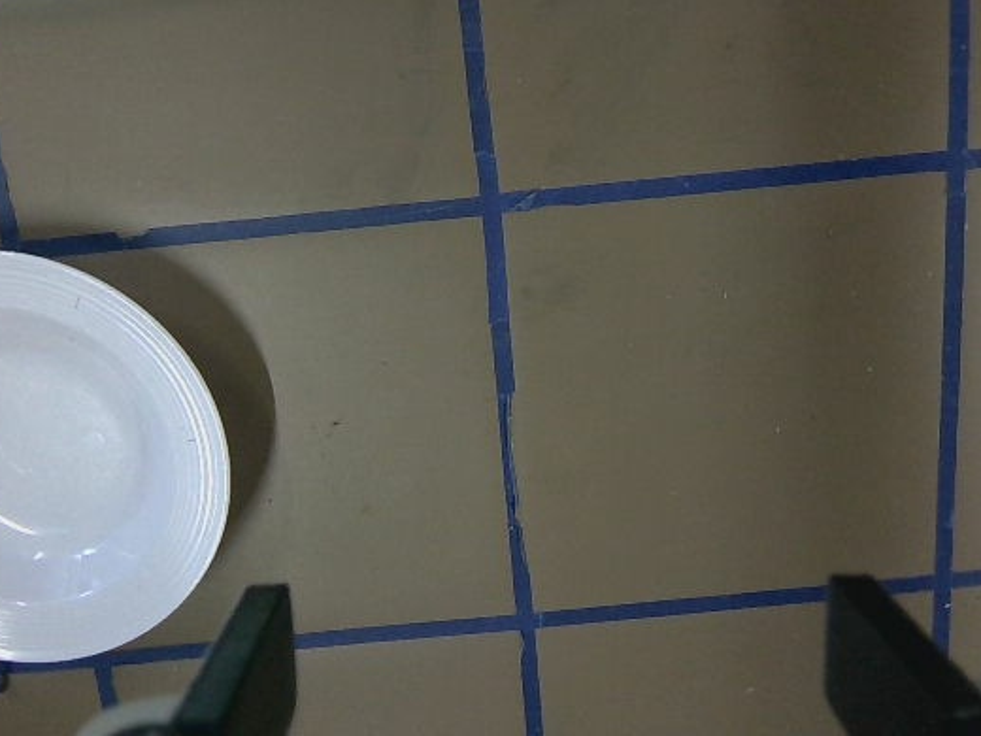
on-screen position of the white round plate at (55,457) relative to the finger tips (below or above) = above
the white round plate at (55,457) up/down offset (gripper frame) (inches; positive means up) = -2.5
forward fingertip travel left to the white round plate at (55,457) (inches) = 12.0
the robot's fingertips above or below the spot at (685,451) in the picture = below
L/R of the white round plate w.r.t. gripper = left
